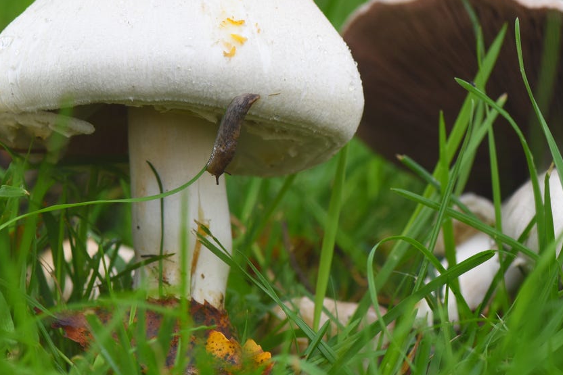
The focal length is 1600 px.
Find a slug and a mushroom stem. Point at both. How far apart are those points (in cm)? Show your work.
Slug: at (229, 134), depth ≈ 32.6 cm
Mushroom stem: at (177, 211), depth ≈ 36.4 cm
Offset across the image ≈ 2.3 cm
Depth offset = 36.4 - 32.6 = 3.8 cm
Total distance = sqrt(offset across the image^2 + depth offset^2) = sqrt(2.3^2 + 3.8^2) = 4.4 cm
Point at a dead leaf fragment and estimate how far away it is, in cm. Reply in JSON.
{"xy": [197, 338], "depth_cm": 34.6}
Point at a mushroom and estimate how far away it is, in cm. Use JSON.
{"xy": [557, 78], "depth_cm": 41.5}
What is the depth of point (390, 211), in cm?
43.6
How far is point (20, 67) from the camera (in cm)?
32.8
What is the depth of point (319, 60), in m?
0.331
